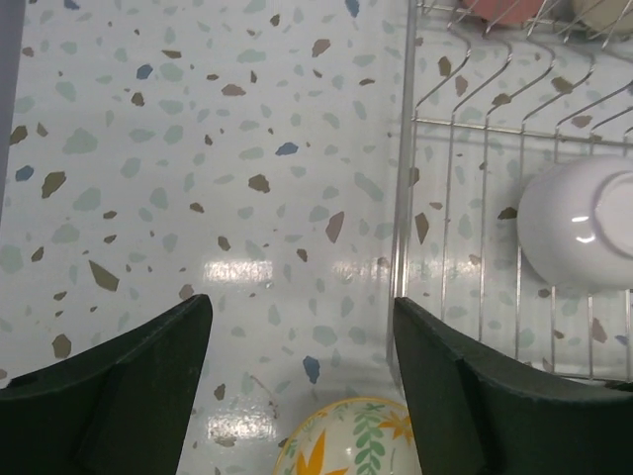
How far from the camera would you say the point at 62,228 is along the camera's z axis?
0.31 metres

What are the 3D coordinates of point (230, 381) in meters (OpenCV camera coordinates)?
(-0.073, 0.111, 0.303)

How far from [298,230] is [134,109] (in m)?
0.18

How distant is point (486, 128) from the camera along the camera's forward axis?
1.137ft

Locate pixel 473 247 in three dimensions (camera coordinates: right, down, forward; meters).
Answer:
(0.129, 0.006, 0.330)

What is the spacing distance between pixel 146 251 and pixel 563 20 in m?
0.44

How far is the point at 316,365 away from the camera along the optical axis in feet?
1.01

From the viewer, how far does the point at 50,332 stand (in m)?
0.30

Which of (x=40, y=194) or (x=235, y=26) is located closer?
(x=40, y=194)

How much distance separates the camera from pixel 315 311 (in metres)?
0.32

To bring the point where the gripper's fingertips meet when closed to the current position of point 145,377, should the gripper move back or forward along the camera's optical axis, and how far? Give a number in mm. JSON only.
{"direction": "back", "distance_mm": 55}

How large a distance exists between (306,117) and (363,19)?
0.371ft

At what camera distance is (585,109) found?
1.161 feet

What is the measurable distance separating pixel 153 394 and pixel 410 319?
78mm

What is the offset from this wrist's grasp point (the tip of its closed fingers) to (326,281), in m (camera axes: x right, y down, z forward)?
(0.011, 0.009, 0.171)

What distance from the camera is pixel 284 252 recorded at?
12.64 inches

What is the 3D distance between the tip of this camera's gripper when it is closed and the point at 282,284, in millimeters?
171

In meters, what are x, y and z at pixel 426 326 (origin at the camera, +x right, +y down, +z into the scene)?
(0.030, 0.024, 0.110)

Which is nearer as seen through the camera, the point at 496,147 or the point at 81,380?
the point at 81,380

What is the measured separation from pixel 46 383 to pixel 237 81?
0.32 metres

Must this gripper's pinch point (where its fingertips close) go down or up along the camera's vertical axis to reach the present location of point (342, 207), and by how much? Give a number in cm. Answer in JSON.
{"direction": "up", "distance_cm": 5.3}

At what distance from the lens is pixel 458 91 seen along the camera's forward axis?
1.155 feet

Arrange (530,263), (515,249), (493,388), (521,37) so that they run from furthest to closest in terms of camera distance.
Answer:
(521,37), (515,249), (530,263), (493,388)

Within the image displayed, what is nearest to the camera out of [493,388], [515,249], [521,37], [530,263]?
[493,388]

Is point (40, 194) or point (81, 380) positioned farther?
point (40, 194)

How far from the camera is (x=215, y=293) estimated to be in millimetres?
313

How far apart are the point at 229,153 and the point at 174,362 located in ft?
0.81
